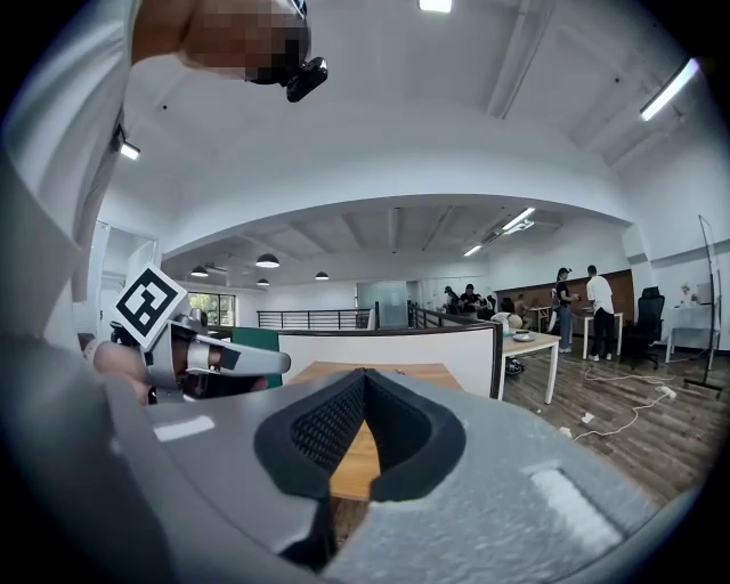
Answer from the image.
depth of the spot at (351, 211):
1.58 meters
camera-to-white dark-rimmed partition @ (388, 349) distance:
1.21 meters
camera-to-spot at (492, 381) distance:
1.07 meters
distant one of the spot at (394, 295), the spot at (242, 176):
the spot at (394, 295)
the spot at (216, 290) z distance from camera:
4.64 meters
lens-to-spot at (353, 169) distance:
1.43 meters
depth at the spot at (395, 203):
1.46 meters
